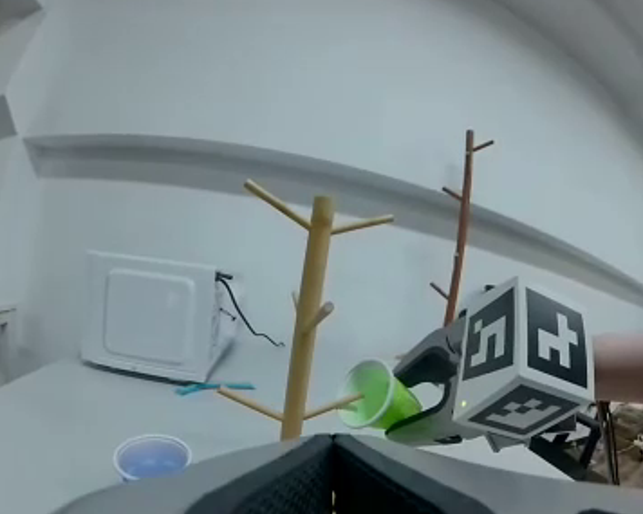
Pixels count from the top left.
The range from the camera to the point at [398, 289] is 1.20 metres.
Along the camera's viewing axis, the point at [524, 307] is 0.13 metres out.
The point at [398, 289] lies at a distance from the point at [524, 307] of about 1.10 metres.
